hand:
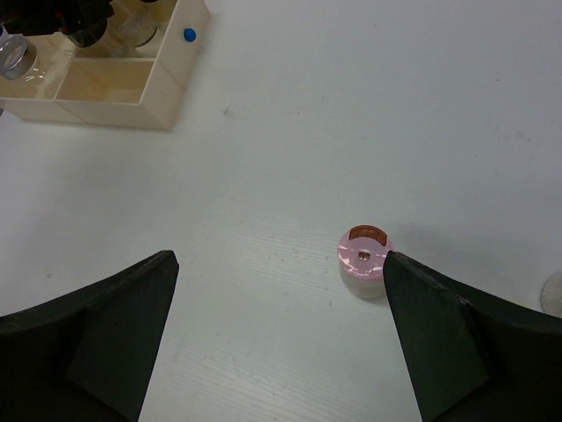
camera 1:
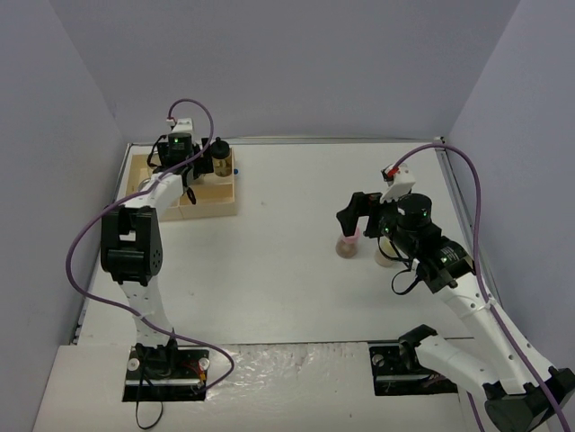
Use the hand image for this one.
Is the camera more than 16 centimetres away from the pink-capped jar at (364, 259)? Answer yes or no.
yes

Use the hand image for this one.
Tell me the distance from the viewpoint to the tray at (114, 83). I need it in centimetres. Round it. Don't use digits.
fifty-six centimetres

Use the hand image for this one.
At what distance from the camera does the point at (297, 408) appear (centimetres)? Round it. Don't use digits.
thirty-six centimetres

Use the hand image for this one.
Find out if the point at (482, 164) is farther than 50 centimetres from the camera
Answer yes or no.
no

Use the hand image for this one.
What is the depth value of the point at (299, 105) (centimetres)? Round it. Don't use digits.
forty-seven centimetres

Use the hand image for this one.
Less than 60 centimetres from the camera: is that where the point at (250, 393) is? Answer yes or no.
yes

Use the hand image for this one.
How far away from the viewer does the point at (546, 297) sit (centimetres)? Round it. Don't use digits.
thirty-three centimetres

